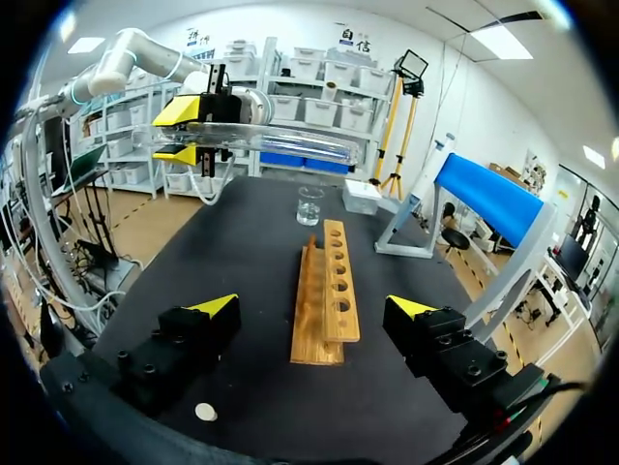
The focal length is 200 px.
est. distance the rack seen at (335, 262) to the tube seen at (280, 143) = 19 cm
the rack seen at (335, 262) distance to camera = 28 cm
point (280, 58) vs point (429, 131) farther = point (429, 131)
